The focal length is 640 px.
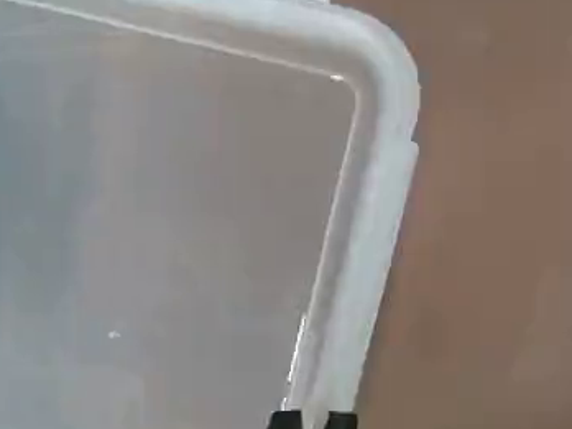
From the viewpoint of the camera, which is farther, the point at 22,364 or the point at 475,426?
the point at 475,426

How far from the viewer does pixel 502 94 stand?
0.307m

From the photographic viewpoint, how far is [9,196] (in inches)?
11.46

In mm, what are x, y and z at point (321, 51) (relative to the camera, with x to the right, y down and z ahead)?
(10, -46, 180)

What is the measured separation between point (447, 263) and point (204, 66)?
156mm

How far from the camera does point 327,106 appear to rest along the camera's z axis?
0.872ft

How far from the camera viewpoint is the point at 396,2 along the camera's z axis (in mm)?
293

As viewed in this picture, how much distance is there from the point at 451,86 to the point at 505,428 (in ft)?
0.643

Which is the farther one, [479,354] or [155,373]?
[479,354]

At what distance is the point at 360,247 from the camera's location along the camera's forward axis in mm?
172

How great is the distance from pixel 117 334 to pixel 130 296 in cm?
2.0

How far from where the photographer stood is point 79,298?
0.306 metres

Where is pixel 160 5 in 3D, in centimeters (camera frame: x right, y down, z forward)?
(-3.4, -5.7, 17.8)

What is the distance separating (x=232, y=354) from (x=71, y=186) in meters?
0.109

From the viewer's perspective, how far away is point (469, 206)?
319 millimetres

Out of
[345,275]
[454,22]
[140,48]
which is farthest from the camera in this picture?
[454,22]

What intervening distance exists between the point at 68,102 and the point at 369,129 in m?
0.169

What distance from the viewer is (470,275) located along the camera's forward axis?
32.8 cm

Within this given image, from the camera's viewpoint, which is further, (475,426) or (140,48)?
(475,426)

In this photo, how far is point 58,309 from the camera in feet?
1.005

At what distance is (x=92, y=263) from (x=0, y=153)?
61 mm

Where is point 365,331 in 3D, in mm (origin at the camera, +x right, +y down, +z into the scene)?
(23, 33, 177)

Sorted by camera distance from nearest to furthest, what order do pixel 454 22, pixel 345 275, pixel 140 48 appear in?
1. pixel 345 275
2. pixel 140 48
3. pixel 454 22
